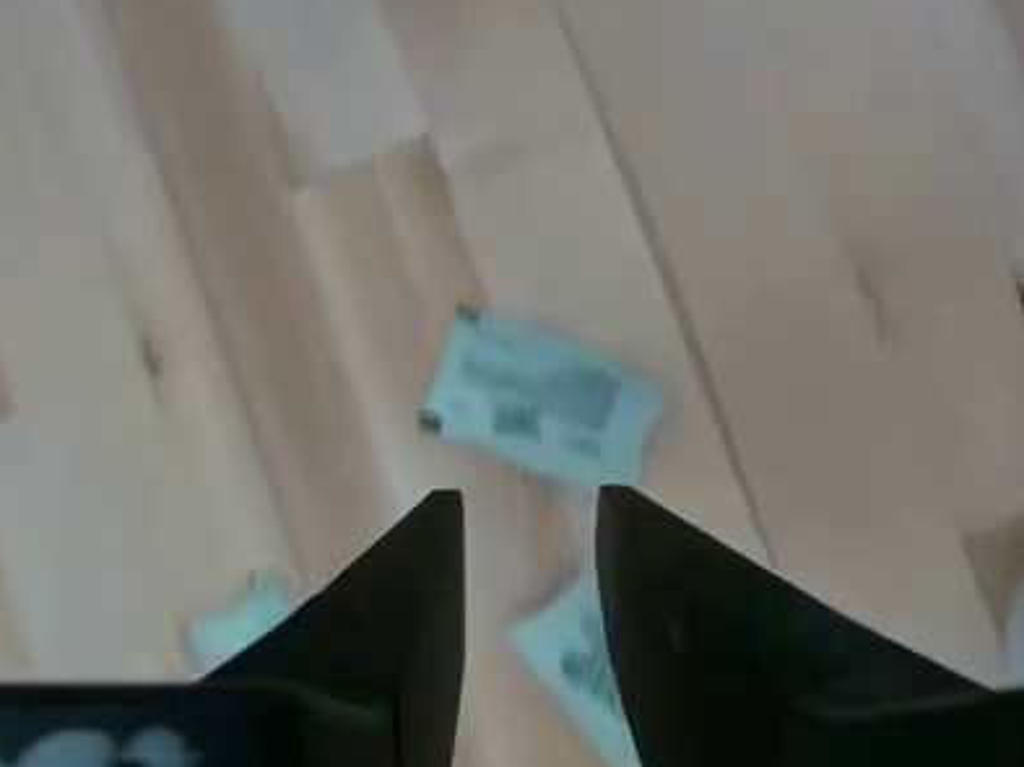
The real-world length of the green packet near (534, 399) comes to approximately 2 inches.
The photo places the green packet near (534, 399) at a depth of 9 inches.
